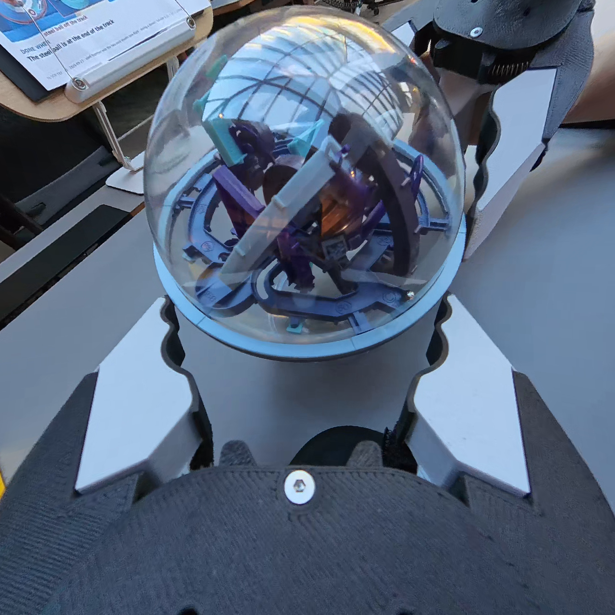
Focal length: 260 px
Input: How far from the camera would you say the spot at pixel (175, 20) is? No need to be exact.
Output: Approx. 0.36 metres
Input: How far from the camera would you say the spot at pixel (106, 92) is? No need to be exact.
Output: Approx. 0.33 metres
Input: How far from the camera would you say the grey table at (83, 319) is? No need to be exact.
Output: Approx. 0.29 metres
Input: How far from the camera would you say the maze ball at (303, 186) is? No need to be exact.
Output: Approx. 0.08 metres
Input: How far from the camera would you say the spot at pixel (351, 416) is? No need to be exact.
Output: Approx. 0.17 metres
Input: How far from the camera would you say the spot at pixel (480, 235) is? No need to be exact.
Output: Approx. 0.14 metres
